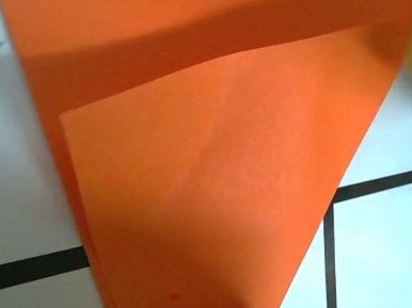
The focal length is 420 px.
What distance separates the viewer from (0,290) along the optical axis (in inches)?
2.69

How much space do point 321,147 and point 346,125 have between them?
1.0cm

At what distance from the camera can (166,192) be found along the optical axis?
7.8 centimetres

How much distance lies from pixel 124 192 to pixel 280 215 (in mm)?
35

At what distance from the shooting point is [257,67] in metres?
0.09

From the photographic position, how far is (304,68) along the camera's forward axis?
9.1cm

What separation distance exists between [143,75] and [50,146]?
20 mm

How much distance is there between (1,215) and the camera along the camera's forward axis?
6.8 cm

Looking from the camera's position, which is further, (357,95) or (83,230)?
(357,95)

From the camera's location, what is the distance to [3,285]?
6.9 cm

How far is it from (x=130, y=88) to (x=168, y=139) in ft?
0.04

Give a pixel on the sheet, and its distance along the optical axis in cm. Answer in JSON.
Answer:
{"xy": [211, 145], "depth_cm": 8.1}

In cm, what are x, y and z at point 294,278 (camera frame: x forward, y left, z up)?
(10.1, -2.2, -3.1)

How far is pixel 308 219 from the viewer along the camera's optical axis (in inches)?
3.81

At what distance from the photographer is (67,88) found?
73mm

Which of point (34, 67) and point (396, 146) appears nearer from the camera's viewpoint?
point (34, 67)

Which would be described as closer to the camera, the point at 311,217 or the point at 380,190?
the point at 311,217

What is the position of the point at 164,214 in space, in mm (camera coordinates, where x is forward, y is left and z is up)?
(79, 8, -11)
